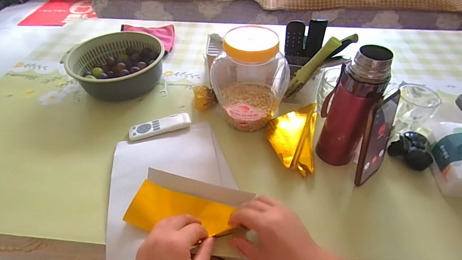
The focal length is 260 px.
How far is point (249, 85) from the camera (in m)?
0.464
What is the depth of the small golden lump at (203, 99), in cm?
60.1
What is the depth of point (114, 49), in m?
0.627
